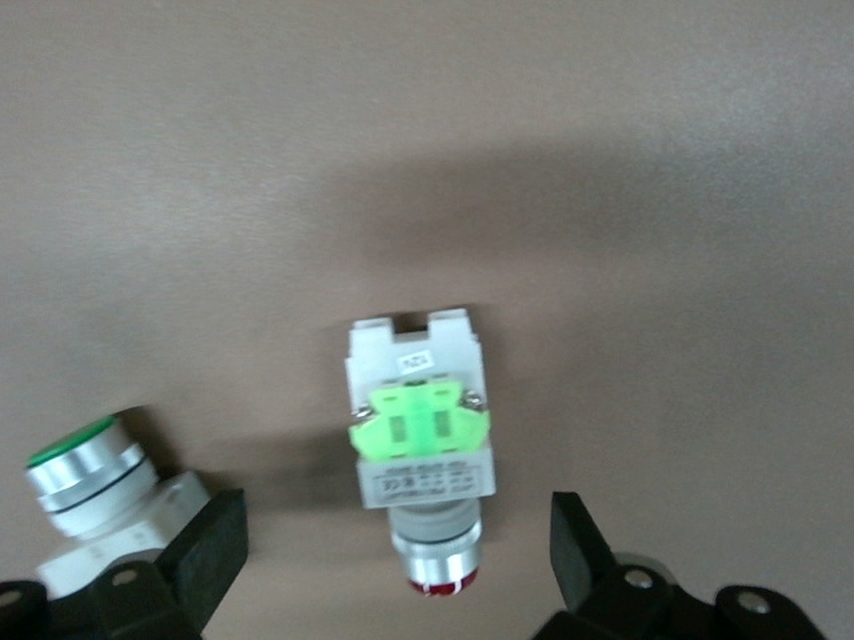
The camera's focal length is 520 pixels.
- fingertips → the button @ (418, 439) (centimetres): 4.0
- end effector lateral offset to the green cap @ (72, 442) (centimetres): left: 9.2
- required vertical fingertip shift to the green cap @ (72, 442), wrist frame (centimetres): up: 3.0
